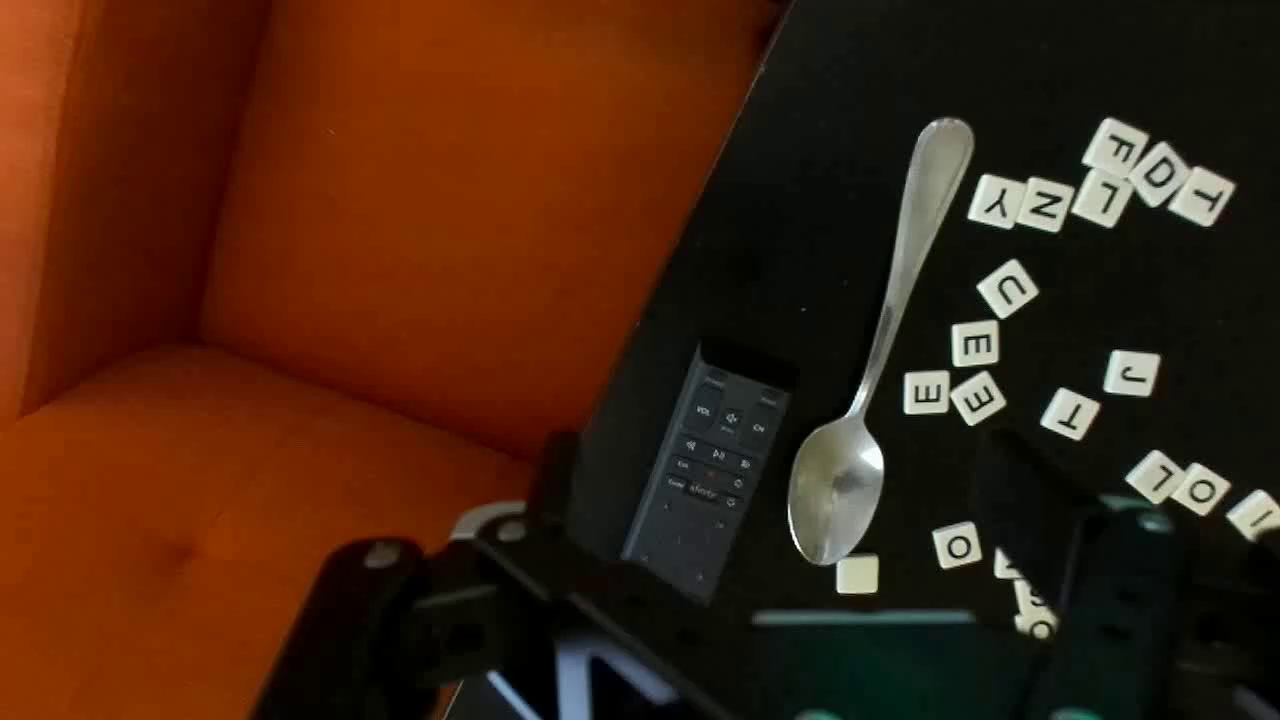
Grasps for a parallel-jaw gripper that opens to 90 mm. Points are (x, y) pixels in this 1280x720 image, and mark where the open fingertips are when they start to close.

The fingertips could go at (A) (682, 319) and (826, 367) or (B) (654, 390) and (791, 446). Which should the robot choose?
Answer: B

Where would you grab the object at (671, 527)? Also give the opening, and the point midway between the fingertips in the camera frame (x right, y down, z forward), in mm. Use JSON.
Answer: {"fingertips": [[638, 435], [775, 484]], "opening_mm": 67, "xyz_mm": [28, 44, 334]}

